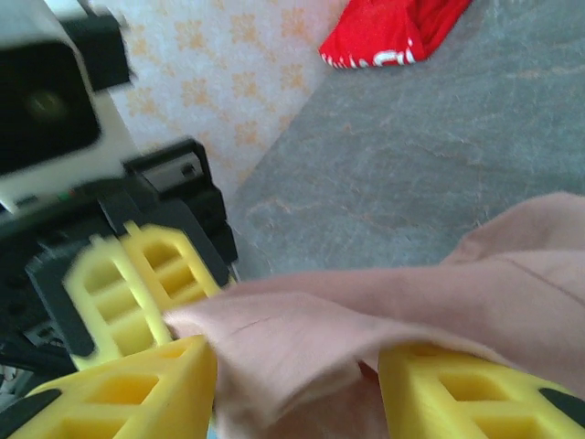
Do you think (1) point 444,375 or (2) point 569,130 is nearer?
(1) point 444,375

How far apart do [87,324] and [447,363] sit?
0.09 meters

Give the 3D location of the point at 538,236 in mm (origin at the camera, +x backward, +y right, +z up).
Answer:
(-222, 152, -12)

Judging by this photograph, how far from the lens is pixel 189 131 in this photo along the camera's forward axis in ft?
2.18

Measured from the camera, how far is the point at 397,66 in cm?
50.6

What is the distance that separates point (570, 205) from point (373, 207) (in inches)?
8.16

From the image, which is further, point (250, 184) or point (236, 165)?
point (236, 165)

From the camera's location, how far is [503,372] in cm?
6.9

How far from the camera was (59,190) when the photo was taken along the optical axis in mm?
131

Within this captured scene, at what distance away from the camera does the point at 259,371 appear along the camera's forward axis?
0.08 m

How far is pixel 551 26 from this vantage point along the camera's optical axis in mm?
347

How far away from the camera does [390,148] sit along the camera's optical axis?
0.43 metres

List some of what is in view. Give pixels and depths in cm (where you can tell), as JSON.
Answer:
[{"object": "red garment", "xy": [393, 32], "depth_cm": 48.9}, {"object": "t-shirt", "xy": [439, 293]}]

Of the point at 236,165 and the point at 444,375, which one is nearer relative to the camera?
the point at 444,375

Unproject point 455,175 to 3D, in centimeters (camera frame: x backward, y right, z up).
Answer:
(-34.1, 15.3, 4.0)

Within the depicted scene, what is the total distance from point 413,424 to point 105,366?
6.3 centimetres

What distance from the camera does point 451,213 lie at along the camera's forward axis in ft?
1.06

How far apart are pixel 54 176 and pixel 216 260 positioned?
0.07 meters
